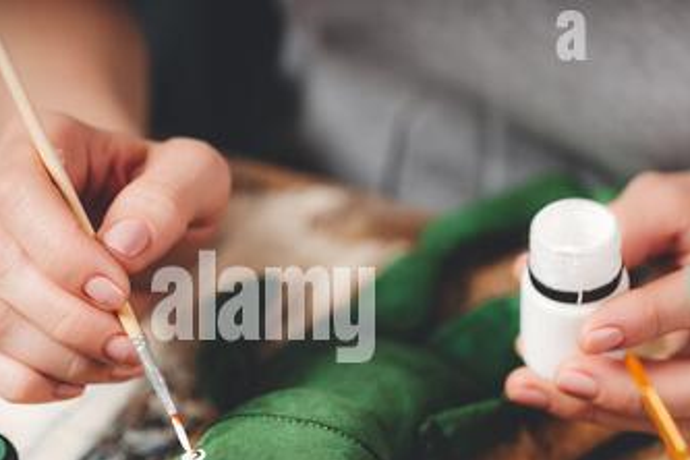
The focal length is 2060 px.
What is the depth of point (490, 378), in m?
0.751
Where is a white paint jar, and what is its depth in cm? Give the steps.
Position in the image: (566, 278)
Edge pixels: (539, 374), (591, 202)
Size in pixels = sqrt((591 - 539)^2 + (374 - 202)^2) = 180 px
Real size: about 5.9 cm
Distance = focal length * real size / size in pixels = 2060 * 5.9 / 180 = 67.5 cm
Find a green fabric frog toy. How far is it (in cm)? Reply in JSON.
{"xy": [374, 405], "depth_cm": 69.9}
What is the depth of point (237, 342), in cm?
77.0
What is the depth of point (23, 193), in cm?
70.6
